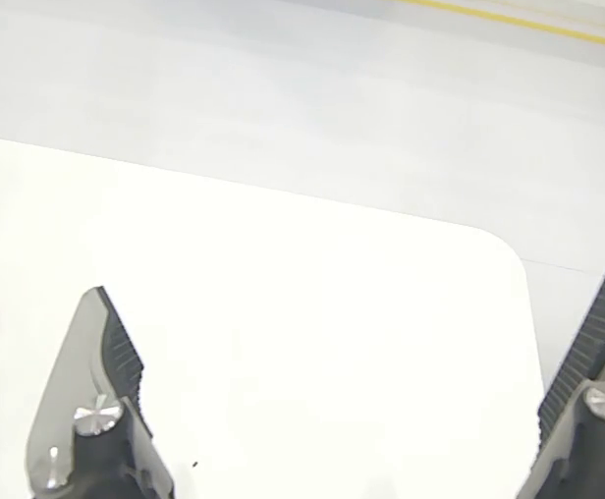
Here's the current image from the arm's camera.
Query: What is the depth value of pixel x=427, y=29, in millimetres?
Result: approximately 2358 millimetres
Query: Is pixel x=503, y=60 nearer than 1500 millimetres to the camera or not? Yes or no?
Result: no
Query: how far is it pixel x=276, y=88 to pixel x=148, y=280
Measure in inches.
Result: approximately 65.0 inches
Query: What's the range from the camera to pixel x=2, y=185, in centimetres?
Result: approximately 43.2 centimetres
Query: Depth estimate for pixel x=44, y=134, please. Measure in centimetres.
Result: approximately 160.7 centimetres
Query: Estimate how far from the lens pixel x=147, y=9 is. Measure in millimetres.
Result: approximately 2286 millimetres
